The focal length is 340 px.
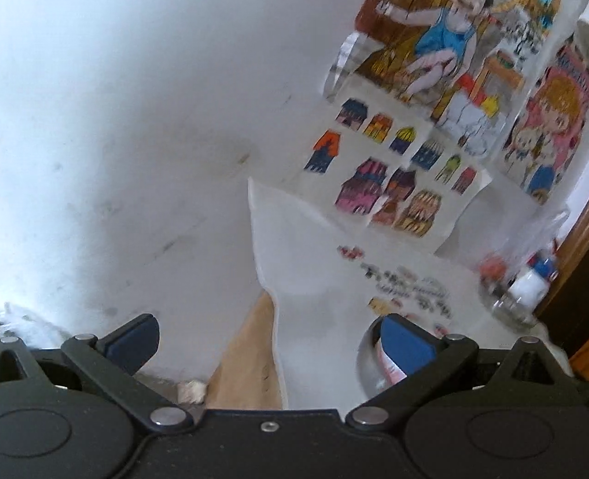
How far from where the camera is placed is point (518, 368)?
7.2 centimetres

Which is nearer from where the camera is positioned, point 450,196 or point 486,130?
point 486,130

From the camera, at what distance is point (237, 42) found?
1.473ft

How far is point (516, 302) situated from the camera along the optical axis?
26.16 inches

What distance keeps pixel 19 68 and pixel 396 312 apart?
0.72 metres

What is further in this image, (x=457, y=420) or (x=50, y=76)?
(x=50, y=76)

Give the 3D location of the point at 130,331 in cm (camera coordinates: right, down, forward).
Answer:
(-5.6, 3.2, 10.5)

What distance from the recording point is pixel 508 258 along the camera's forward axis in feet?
2.27

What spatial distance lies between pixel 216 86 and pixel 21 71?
352 millimetres

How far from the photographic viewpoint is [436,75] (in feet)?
1.69

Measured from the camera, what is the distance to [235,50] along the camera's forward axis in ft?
1.49

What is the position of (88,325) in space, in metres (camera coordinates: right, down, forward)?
(-0.502, 0.216, 0.715)

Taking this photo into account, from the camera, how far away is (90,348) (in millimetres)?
78

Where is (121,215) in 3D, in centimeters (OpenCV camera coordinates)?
(-31.6, -4.4, 57.5)

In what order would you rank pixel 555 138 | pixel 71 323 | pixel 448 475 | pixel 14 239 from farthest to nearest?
pixel 71 323 > pixel 555 138 > pixel 14 239 > pixel 448 475

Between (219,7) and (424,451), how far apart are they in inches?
21.27

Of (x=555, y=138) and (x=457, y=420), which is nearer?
(x=457, y=420)

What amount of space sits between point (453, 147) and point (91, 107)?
2.144 feet

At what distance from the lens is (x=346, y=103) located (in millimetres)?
527

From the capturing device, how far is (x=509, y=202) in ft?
2.28

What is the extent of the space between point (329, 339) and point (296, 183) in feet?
1.07

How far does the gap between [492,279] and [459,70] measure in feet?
1.52

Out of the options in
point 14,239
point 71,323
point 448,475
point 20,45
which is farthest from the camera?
point 71,323
